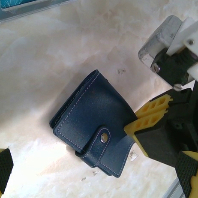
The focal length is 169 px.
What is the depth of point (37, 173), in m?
0.154
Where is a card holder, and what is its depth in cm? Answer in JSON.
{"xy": [88, 121], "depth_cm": 16.5}
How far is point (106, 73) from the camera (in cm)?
20.0
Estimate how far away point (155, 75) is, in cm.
25.6
